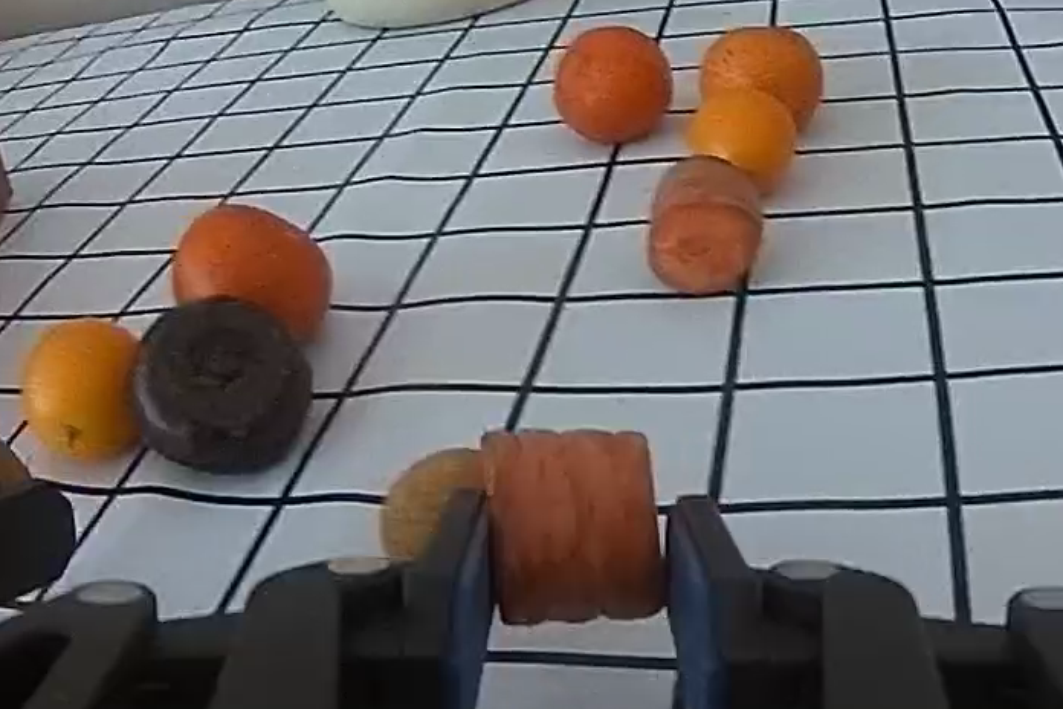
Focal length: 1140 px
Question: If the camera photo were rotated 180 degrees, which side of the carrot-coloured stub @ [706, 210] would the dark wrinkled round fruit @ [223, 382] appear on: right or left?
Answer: Right

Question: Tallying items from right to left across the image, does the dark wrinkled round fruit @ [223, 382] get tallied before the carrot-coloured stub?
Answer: No

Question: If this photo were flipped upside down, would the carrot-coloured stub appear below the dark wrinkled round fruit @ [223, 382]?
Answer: Yes

